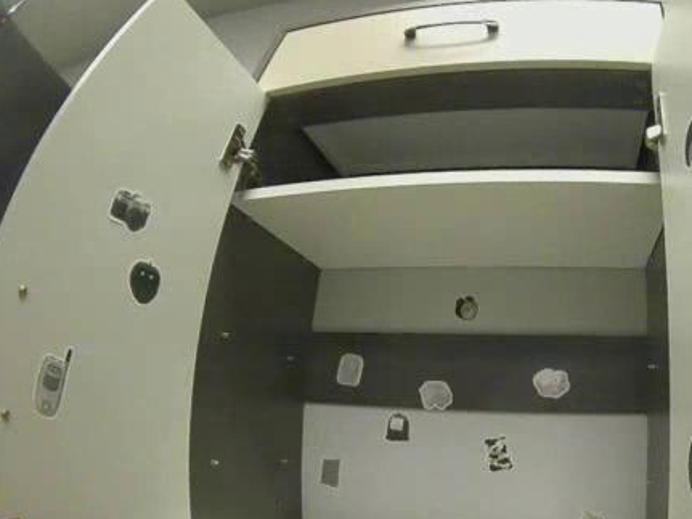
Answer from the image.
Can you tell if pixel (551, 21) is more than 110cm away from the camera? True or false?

False

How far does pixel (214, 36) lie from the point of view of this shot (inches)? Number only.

21.4

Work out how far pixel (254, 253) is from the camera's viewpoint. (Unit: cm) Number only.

67.3

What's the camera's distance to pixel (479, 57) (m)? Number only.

0.545

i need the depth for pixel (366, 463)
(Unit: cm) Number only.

70.1

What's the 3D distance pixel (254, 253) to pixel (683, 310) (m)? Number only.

0.514

